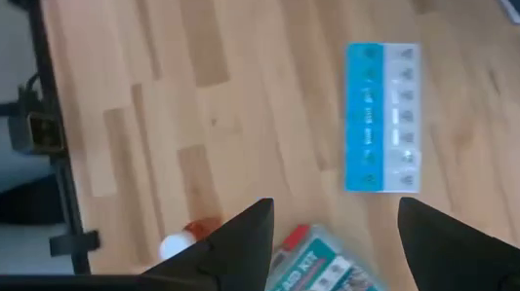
Along its longest axis, the light blue pill organiser at (380, 115) measures 18.4 cm.
Width-wise, the light blue pill organiser at (380, 115) comes in at 9.0 cm.
As the crow flies, the teal-red-white box at (320, 282) to the light blue pill organiser at (380, 115) is 20.9 cm.
